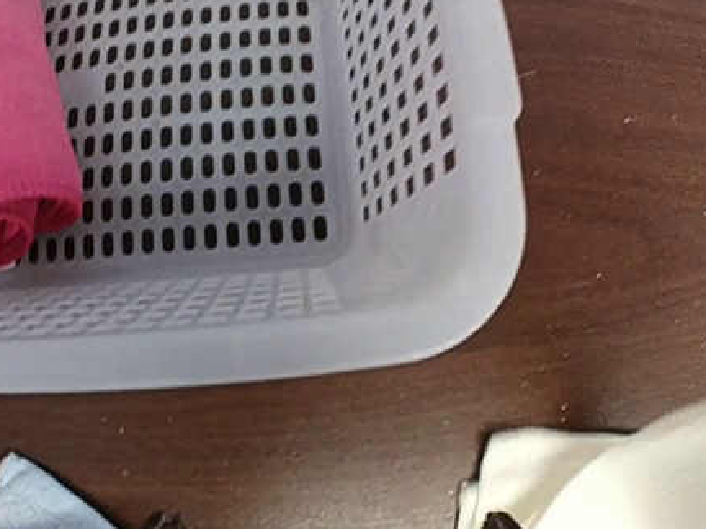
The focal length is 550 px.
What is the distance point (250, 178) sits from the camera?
0.775 feet

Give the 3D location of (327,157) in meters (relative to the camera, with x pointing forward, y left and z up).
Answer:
(0.240, 0.011, 0.047)

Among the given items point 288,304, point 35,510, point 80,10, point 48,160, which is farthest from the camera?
point 80,10

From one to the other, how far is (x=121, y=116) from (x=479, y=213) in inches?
7.12

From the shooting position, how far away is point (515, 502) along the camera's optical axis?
0.230 metres

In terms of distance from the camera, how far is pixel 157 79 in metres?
0.239

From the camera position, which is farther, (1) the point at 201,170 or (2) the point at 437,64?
(1) the point at 201,170

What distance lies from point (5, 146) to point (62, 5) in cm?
12.1

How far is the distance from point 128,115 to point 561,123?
0.214 m

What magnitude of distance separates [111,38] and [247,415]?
0.194 meters

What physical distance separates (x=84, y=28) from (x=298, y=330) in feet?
0.708

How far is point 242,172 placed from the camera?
0.776 ft

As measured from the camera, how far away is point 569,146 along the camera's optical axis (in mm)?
257

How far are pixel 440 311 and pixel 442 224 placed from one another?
0.031 metres

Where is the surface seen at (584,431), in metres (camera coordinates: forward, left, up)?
(0.241, -0.112, -0.080)

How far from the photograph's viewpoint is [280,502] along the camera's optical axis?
22.6 centimetres

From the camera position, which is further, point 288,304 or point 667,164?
point 667,164

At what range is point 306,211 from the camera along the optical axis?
0.776 feet

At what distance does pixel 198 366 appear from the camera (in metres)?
0.130

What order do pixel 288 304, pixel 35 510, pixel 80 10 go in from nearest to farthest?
1. pixel 288 304
2. pixel 35 510
3. pixel 80 10

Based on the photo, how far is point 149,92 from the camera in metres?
0.238

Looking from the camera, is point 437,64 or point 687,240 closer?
point 437,64

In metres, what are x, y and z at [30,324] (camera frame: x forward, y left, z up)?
(0.150, 0.100, -0.019)
